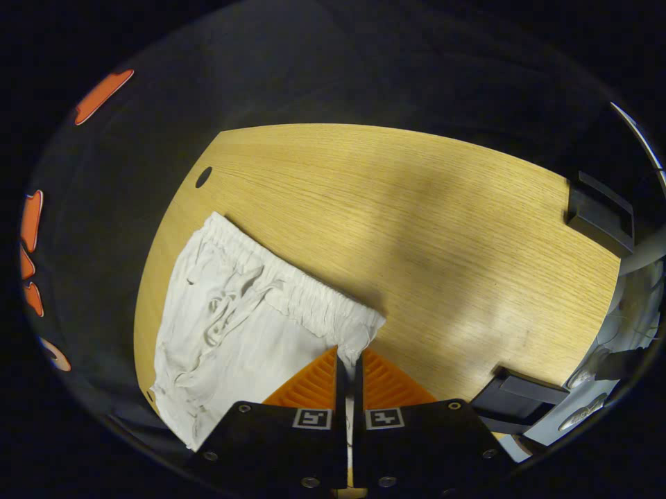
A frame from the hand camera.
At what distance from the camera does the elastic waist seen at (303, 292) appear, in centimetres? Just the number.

17.7

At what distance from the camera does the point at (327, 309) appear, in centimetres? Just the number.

16.1

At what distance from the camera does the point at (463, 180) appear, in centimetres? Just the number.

15.2

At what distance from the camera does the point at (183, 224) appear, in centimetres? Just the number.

34.6

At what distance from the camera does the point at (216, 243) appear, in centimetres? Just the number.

25.4

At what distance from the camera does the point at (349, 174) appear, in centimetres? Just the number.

20.4

